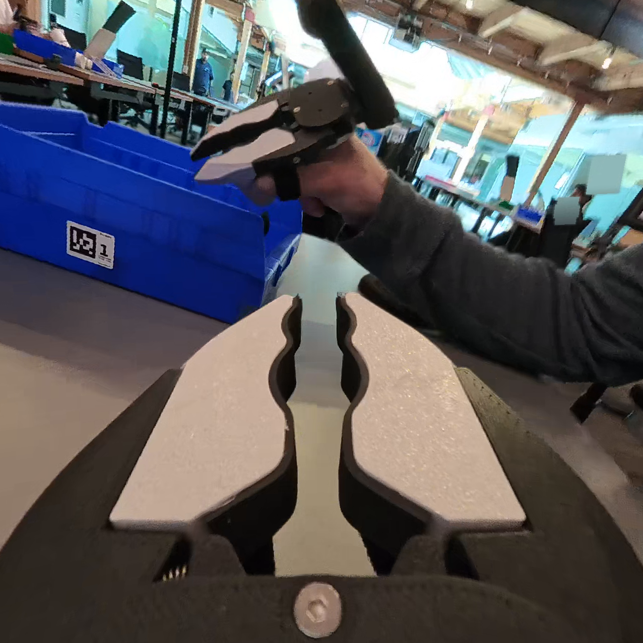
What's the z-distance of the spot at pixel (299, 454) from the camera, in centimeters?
About 24.2 cm
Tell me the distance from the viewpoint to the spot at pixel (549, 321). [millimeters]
About 417 mm
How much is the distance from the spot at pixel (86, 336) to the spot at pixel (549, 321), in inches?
About 16.7 in
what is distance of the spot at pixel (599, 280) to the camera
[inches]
About 16.2 in
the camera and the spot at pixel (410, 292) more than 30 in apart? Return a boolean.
False
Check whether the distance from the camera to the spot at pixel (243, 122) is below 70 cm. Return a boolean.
True
